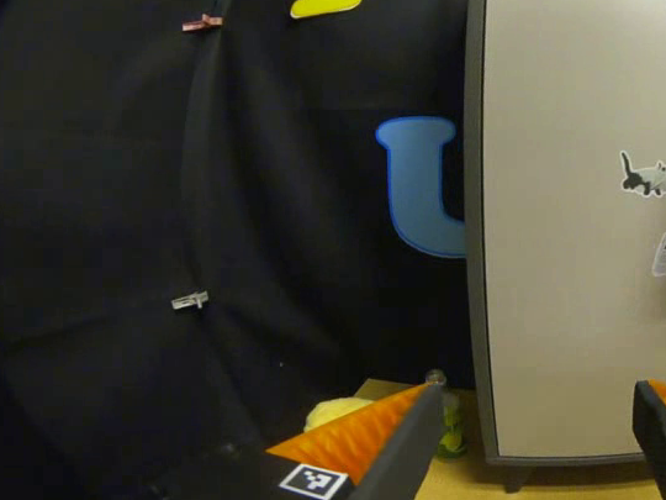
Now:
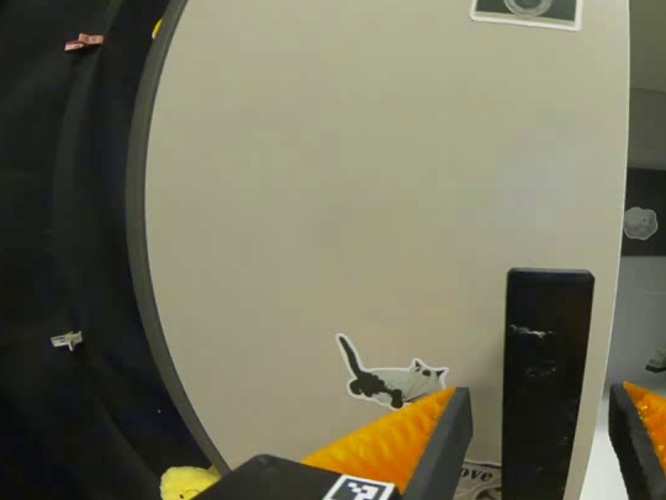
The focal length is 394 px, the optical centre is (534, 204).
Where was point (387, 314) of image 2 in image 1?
[649, 139]
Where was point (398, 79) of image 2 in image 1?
[645, 37]
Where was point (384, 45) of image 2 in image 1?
[635, 21]
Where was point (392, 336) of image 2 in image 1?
[650, 150]
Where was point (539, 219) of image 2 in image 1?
out of view
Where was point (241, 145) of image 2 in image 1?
[563, 61]
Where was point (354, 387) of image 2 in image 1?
[626, 183]
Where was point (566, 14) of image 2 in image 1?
out of view
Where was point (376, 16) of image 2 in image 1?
[627, 8]
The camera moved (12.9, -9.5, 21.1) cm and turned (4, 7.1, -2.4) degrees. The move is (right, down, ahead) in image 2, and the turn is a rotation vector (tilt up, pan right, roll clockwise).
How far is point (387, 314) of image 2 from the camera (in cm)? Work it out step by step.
Match in image 1: (649, 139)
Lens distortion: too large to triangulate
Depth by eye ≈ 15.8 cm
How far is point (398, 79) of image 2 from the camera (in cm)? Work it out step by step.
Match in image 1: (645, 37)
Lens distortion: too large to triangulate
Depth by eye ≈ 15.3 cm
